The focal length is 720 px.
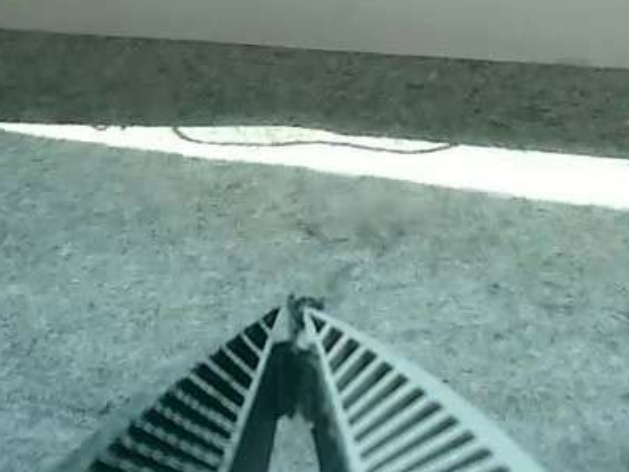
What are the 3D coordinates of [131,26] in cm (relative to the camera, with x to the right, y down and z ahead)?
(-12.8, -14.6, 49.8)

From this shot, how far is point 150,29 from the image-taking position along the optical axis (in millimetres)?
496

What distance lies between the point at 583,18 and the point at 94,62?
312mm

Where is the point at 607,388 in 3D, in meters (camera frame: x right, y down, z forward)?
(0.104, 0.054, 0.254)

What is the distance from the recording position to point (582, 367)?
26.0 centimetres

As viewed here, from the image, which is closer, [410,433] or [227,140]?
[410,433]

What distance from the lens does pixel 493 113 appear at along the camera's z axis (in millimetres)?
401

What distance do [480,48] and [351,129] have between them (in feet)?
0.386

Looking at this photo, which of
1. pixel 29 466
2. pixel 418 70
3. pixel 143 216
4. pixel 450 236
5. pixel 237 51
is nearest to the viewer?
pixel 29 466

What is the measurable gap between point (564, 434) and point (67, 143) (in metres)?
0.295

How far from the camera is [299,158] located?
375 millimetres

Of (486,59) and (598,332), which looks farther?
(486,59)

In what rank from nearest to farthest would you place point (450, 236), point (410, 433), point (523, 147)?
point (410, 433), point (450, 236), point (523, 147)

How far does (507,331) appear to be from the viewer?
0.275m

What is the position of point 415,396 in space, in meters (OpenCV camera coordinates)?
(0.014, 0.023, 0.103)

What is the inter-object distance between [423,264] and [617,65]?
0.224 metres

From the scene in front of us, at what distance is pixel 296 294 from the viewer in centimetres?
29.8

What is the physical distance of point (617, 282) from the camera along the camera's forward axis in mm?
295

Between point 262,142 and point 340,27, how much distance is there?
0.121m

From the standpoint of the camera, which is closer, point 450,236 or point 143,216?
point 450,236

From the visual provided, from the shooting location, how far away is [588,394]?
0.829ft

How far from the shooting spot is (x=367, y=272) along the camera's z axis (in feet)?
1.003
